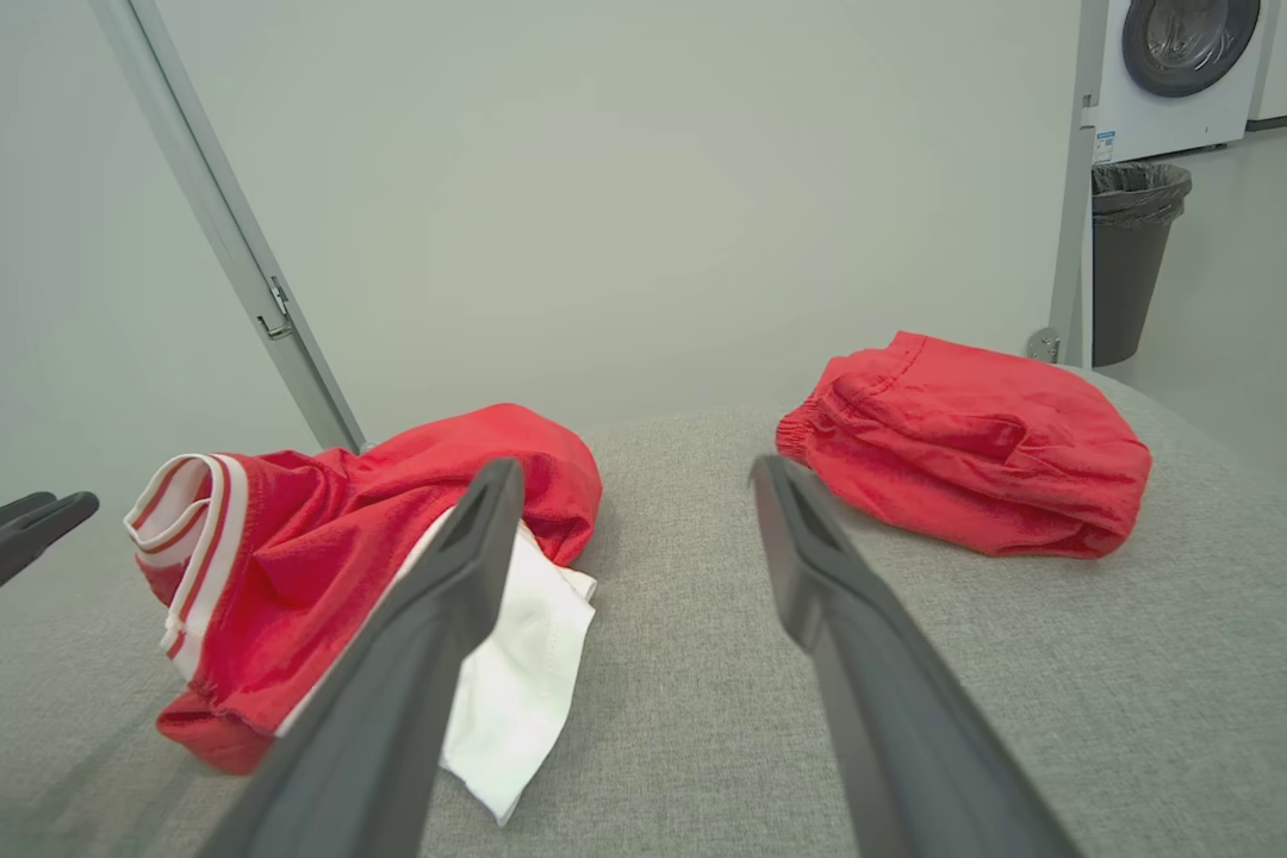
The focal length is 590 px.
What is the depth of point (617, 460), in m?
0.40
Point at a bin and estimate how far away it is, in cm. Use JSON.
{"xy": [1130, 256], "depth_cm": 91.4}
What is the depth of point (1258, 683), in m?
0.19
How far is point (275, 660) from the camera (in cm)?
24.0
